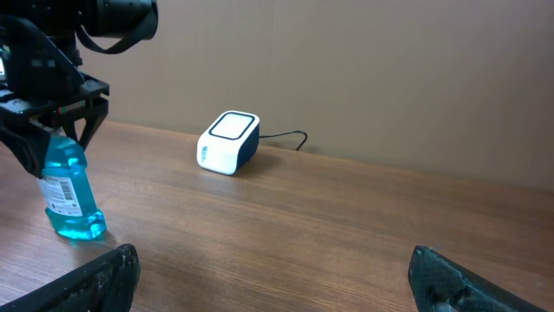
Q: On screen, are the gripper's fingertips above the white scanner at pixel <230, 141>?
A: No.
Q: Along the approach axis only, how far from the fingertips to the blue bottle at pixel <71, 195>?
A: Looks like 0.205 m.
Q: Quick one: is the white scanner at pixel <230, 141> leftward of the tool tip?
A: yes
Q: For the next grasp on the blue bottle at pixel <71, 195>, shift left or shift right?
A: Left for the blue bottle at pixel <71, 195>.
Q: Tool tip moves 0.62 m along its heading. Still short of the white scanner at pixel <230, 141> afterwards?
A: no
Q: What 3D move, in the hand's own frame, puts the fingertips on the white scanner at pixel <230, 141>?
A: You'd move 0.084 m left, 0.123 m down and 0.413 m forward.
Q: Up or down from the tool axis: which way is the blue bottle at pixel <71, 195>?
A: To aim directly at the blue bottle at pixel <71, 195>, the end effector must shift, in its own frame, down.
